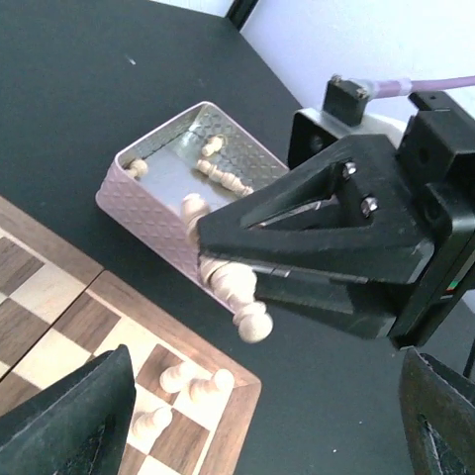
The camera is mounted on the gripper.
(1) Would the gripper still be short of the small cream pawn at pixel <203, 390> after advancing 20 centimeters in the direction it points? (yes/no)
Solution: No
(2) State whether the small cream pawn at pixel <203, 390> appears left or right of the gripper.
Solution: I'd say left.
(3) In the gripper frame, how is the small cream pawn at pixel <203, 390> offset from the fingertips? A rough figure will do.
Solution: You'd move 4 centimeters to the left, 13 centimeters down and 11 centimeters forward.
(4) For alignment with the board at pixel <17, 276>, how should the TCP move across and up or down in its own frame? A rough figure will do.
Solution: The sideways and vertical offset from the gripper's axis to the board at pixel <17, 276> is 15 centimeters to the left and 5 centimeters down.
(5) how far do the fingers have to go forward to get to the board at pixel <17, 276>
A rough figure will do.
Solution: About 13 centimeters along the axis.
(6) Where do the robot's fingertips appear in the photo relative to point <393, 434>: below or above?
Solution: In the photo, the robot's fingertips are above point <393, 434>.
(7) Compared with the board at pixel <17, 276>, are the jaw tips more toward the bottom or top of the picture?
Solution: The jaw tips are closer to the bottom edge than the board at pixel <17, 276>.
